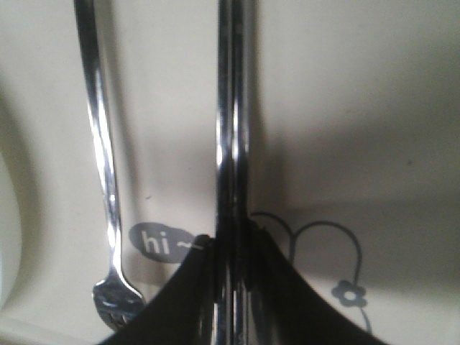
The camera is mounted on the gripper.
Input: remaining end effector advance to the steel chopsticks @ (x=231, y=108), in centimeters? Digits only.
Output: 1.7
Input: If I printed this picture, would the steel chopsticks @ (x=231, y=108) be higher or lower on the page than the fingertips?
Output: higher
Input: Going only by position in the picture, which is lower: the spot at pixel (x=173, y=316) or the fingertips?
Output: the spot at pixel (x=173, y=316)
